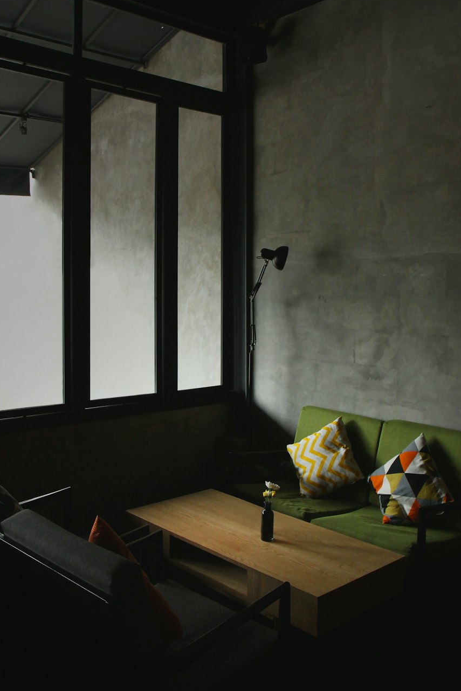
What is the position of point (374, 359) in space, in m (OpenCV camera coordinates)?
(0.99, 0.10, 4.37)

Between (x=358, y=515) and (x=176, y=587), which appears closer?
(x=176, y=587)

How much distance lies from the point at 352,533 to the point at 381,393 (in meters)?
1.09

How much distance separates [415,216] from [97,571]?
304 cm

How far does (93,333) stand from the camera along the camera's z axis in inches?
178

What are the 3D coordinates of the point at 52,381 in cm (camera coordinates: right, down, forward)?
(-123, 25, 437)

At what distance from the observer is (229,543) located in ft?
11.2

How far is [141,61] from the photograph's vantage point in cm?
466

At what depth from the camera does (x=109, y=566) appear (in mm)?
2001

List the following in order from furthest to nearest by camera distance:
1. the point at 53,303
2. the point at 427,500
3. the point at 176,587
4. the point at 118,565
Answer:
the point at 53,303
the point at 427,500
the point at 176,587
the point at 118,565

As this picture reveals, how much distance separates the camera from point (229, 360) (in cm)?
535

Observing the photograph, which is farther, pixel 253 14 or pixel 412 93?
pixel 253 14

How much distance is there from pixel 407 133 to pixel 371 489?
2.35 m

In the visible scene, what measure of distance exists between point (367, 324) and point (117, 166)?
7.16 feet

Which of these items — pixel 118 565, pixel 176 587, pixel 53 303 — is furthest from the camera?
pixel 53 303

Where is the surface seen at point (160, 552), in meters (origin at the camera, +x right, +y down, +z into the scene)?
(-0.36, 1.06, 3.29)

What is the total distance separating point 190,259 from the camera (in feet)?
16.8

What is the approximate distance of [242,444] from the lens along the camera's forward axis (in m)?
5.05

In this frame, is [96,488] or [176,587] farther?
[96,488]

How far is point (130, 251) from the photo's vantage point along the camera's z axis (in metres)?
4.80

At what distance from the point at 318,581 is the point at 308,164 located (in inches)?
120

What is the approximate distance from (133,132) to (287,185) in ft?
4.06

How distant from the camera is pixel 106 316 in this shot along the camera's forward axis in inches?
181
